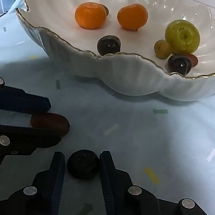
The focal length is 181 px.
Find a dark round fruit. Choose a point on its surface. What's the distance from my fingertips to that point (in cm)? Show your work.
Where the fingertips would meet: pixel (83, 157), depth ≈ 12.9 cm
Dark round fruit: pixel (83, 165), depth ≈ 11.7 cm
Forward = object depth - fingertip depth = 11.7 - 12.9 = -1.2 cm
Right of the fingertips ≈ 0.0 cm
Down from the fingertips ≈ 0.2 cm
Distance = sqrt(forward^2 + right^2 + down^2) = sqrt((-1.2)^2 + 0.0^2 + 0.2^2) = 1.2 cm
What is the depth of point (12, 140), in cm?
10.5
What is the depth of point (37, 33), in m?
0.125
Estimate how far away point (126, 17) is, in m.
0.230
